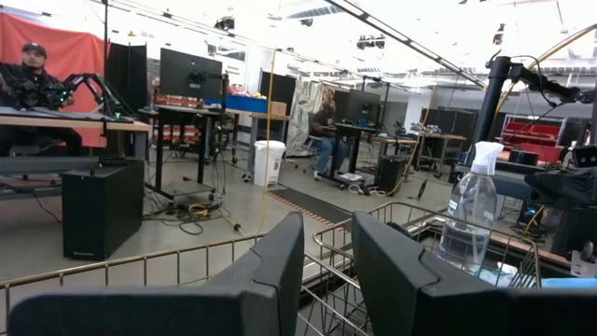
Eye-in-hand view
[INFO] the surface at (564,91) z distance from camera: 1.1 metres.
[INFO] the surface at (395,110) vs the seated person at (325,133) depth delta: 1.0 metres.
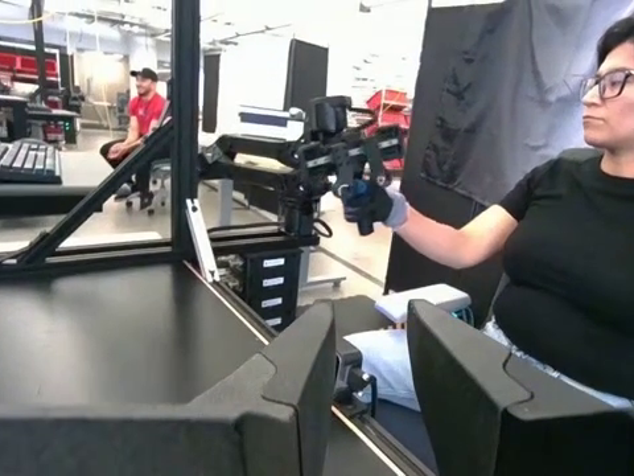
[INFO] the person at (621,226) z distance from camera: 0.6 metres.
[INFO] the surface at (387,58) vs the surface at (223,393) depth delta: 3.9 metres.
